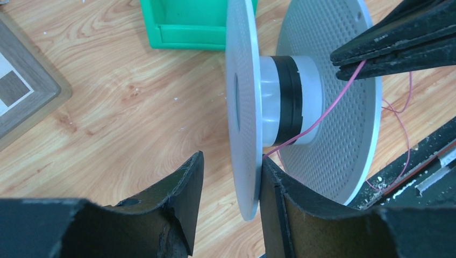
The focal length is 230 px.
Find the left/right offset of the chessboard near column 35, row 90 relative to the tips of the gripper. Report lengths in centimeters. No need to be exact. Just the number. Use signs: + is right. -23
How far ahead of the fingertips is the chessboard, measured along the gripper's pointing direction? Report lengths in centimeters. No need to be exact. Just the number. 12
